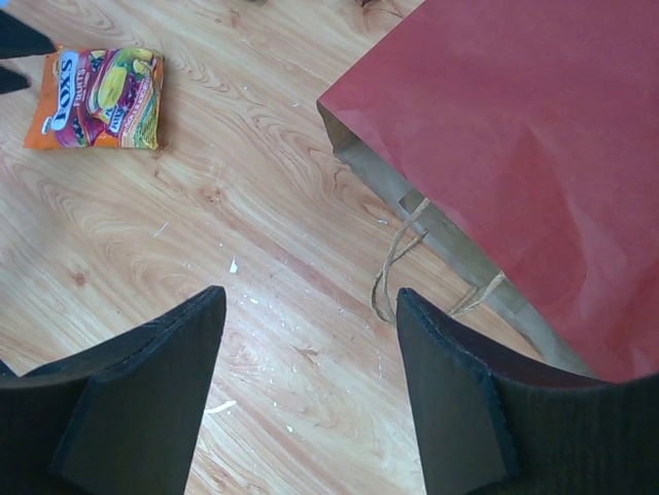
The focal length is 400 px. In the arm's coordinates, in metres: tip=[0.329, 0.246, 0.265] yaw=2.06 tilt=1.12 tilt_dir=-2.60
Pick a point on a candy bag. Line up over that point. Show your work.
Candy bag: at (99, 100)
Going straight down, the gripper lands at: (346, 328)
Gap right in the image ≈ -0.269 m
Gap up in the image ≈ 0.245 m
Image right, in the arm's axes = (cos(yaw), sin(yaw)) = (cos(2.06), sin(2.06)) = (-0.470, 0.883)
Image up, in the arm's axes = (-sin(yaw), cos(yaw)) = (-0.883, -0.470)
Move = gap right × image right + gap up × image up = -0.269 × (-0.470, 0.883) + 0.245 × (-0.883, -0.470) = (-0.090, -0.353) m
Goal = tip + move = (0.329, 0.246) + (-0.090, -0.353) = (0.239, -0.107) m
Distance to move = √((-0.090)² + (-0.353)²) = 0.364 m
Lined up already (within 0.02 m)? 0.364 ≥ 0.02, so no
